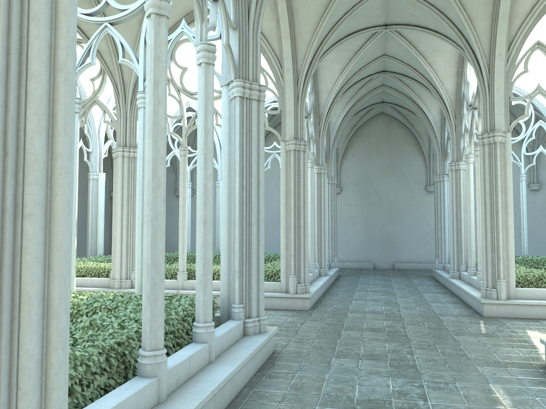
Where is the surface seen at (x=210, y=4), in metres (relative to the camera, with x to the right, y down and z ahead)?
(-0.97, -3.11, 7.35)

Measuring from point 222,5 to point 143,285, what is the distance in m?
4.11

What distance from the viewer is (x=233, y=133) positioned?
22.9 feet

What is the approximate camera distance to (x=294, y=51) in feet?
37.2

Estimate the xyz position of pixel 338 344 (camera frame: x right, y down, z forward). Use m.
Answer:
(1.08, 2.29, 7.74)

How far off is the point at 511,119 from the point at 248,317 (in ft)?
64.3

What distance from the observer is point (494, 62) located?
414 inches

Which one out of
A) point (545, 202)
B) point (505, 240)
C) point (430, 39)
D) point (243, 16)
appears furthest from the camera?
point (545, 202)

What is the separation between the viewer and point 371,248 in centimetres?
2352

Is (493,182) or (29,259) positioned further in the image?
(493,182)

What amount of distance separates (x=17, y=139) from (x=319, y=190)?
13.8 metres

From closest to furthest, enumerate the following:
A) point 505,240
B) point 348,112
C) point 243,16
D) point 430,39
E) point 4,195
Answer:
point 4,195, point 243,16, point 505,240, point 430,39, point 348,112

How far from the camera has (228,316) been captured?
6967 millimetres

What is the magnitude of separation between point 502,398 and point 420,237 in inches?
726

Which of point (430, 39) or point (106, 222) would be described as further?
point (106, 222)

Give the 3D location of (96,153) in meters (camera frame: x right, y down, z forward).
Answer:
(-6.67, -1.93, 17.89)

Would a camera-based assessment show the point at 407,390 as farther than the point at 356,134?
No

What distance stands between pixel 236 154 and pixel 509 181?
270 inches

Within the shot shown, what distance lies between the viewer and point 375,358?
686 centimetres

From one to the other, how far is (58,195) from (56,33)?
0.90 meters

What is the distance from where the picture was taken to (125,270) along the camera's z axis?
12.3m

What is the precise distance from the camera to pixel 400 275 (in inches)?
790

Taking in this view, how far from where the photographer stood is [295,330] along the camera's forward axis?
878 centimetres
